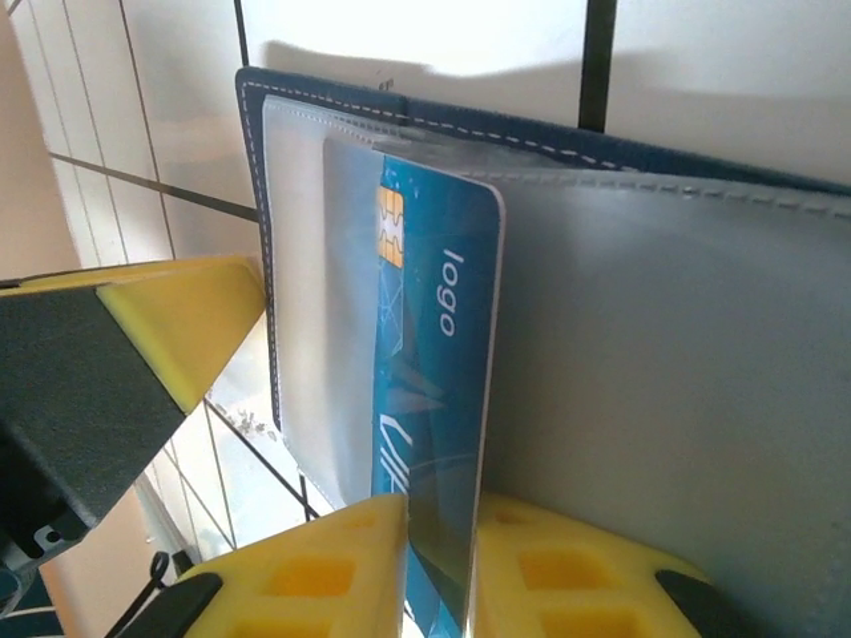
Determine whether the wallet at pixel (692, 346) must be displaced right or left in the image frame to align with the gripper.

left

Looking at this image, is the blue credit card at pixel (427, 332) placed to the right or the left of the wallet at pixel (692, 346)?

left

